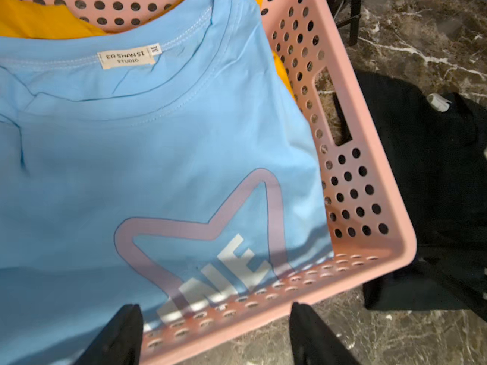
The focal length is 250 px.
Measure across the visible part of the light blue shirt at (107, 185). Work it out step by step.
Actual span ≈ 19.9 cm
Endpoints: (49, 40), (163, 322)
Span in the image = sqrt((163 - 49)^2 + (322 - 40)^2) = 304 px
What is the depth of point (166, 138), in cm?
20.0
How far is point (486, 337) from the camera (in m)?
0.286
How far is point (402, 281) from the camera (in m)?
0.258
